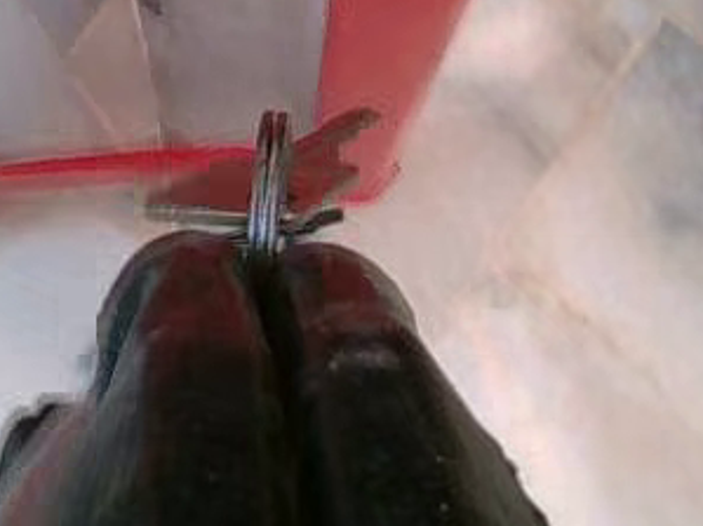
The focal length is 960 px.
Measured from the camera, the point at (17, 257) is 62.0 cm away.
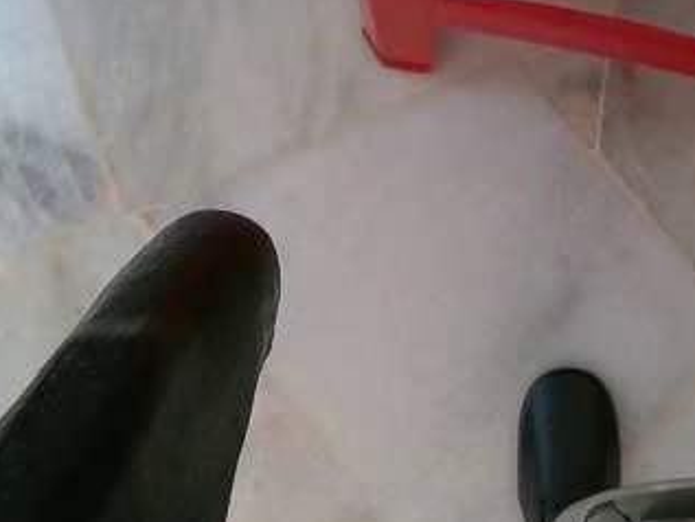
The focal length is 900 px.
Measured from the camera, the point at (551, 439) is 59.2 cm away.
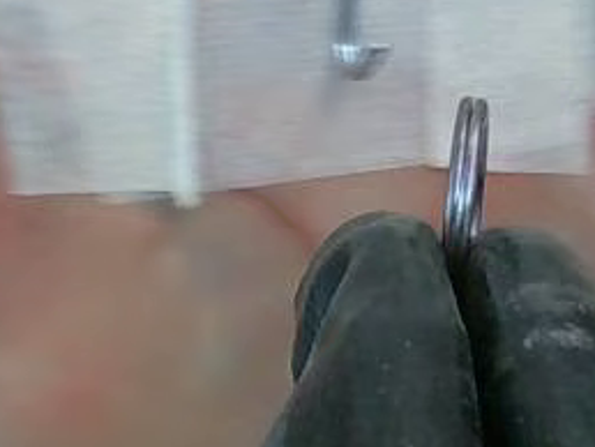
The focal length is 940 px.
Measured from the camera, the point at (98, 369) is 16.2 cm away.
